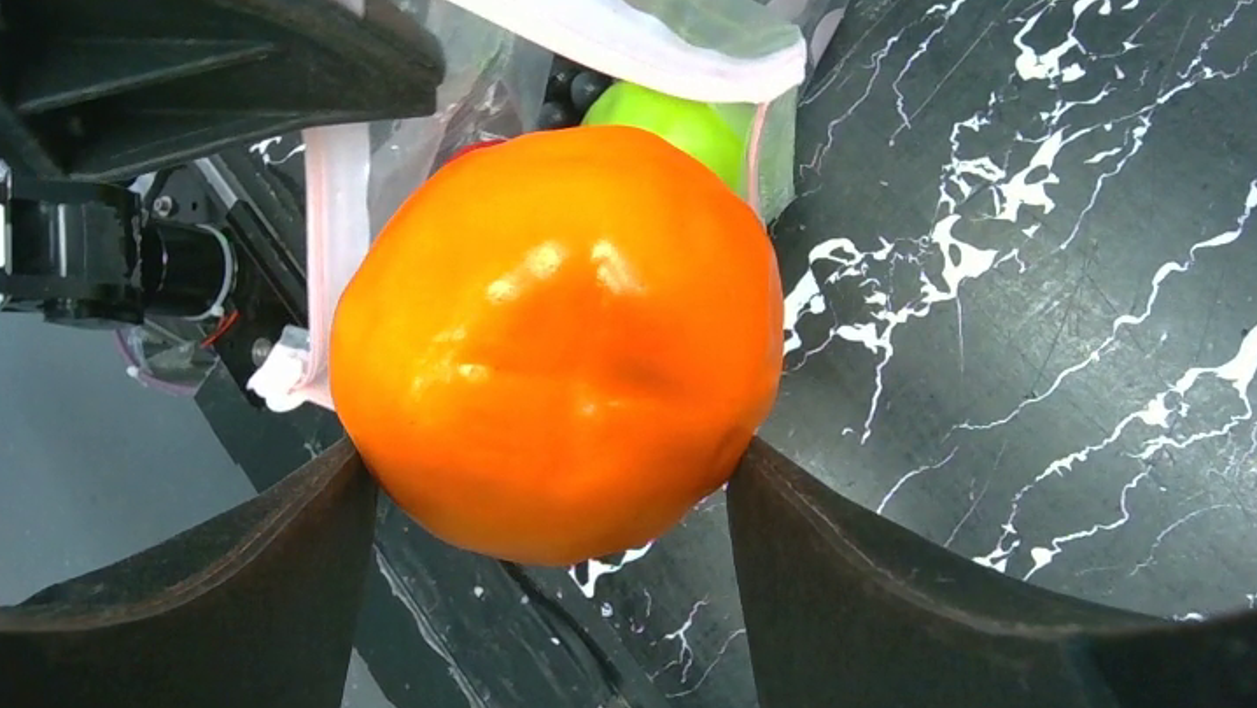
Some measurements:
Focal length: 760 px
Prompt: How wide is the round orange toy fruit at <559, 328> where the fingers would close on it? A rough figure will do. Write numbers in words.
Response: seven centimetres

Prompt: distance from camera to the round orange toy fruit at <559, 328>? A rough figure will do. Write numbers in words.
Response: eleven centimetres

